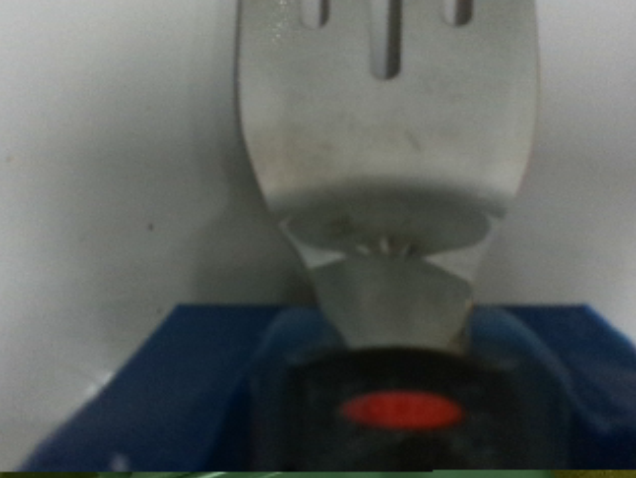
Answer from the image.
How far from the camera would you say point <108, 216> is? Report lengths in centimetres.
9.0
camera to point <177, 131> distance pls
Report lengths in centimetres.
9.3
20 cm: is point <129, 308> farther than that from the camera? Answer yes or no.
no
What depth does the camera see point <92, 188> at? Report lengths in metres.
0.091
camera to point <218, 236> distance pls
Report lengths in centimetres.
8.9
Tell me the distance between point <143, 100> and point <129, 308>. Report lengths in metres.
0.031
